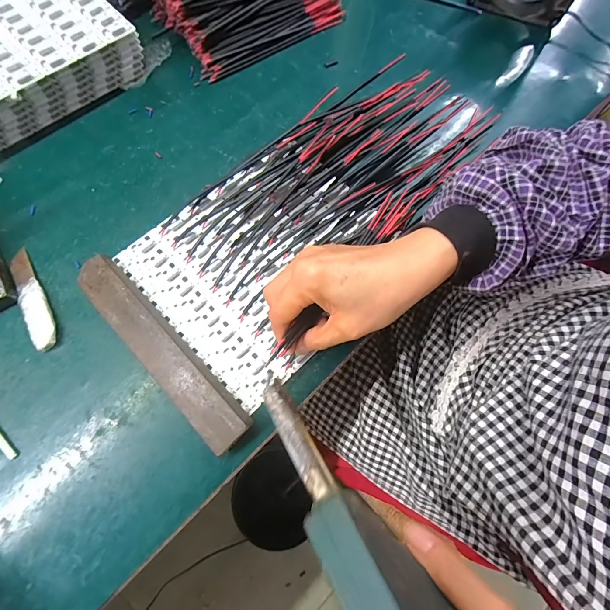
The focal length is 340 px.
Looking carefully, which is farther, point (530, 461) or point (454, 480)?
point (454, 480)

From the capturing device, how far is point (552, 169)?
234 millimetres

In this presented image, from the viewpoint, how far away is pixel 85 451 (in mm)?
268

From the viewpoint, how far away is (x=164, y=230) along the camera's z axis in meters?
0.329

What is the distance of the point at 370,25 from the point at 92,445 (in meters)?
0.552

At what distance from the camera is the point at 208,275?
1.036 feet

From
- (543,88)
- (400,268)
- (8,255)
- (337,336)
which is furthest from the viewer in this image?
(543,88)

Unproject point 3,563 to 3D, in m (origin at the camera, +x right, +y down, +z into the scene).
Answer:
(-0.218, 0.187, 0.243)

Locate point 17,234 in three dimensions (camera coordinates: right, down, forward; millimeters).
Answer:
(-277, -68, 323)

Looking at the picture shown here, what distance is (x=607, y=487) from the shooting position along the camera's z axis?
0.174 meters

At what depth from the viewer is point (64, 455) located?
267 millimetres

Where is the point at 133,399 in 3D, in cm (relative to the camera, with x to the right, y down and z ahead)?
(-14.4, 7.9, 28.2)

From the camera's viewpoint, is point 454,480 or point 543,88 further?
point 543,88

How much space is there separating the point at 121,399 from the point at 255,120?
0.320m

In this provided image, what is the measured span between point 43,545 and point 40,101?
0.407m

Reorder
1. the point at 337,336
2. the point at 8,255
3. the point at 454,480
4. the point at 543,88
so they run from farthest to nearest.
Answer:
1. the point at 543,88
2. the point at 8,255
3. the point at 454,480
4. the point at 337,336

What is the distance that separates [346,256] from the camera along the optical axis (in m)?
0.234

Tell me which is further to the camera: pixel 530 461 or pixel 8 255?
pixel 8 255

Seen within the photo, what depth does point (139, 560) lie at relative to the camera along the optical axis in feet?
0.810

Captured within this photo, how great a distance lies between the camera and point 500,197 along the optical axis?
9.24 inches

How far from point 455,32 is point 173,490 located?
60.2 cm

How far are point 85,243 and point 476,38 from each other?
0.537 m

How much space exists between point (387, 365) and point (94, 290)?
0.319 m
